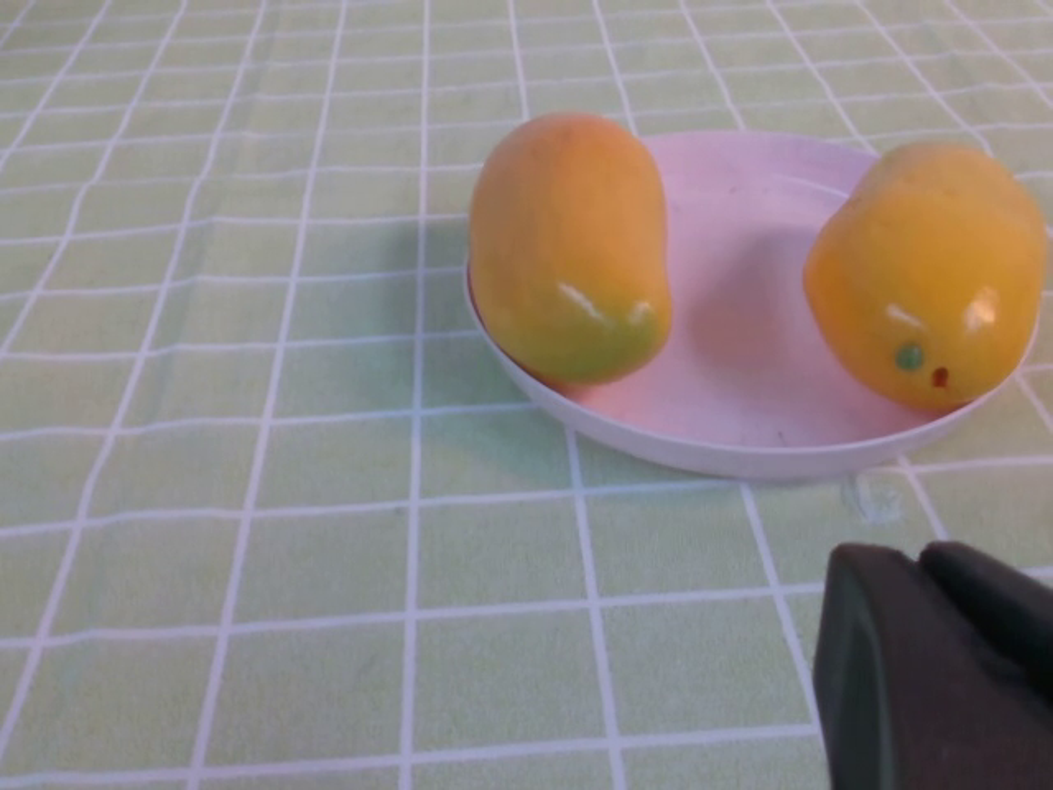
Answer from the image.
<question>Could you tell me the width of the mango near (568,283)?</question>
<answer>6.4 centimetres</answer>
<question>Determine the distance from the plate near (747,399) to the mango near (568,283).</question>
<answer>7.6 centimetres</answer>
